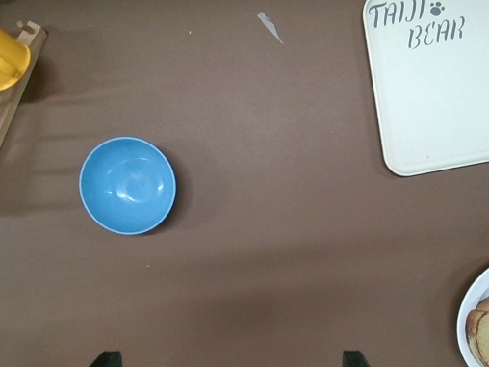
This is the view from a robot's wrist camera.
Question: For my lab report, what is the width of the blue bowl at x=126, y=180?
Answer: Approximately 13.3 cm

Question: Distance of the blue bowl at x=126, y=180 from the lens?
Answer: Approximately 55.1 cm

